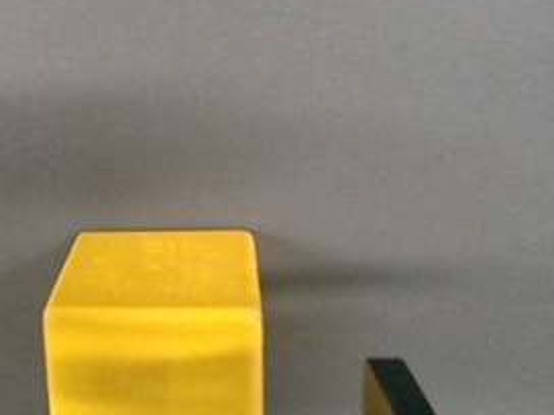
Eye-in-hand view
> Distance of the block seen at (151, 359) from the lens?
Looks like 6.6 inches.
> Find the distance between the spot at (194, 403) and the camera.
Depth: 6.8 inches.
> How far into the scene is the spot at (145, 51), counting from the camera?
Around 8.0 inches.
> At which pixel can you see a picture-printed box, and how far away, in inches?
No picture-printed box in view, so I can't say.
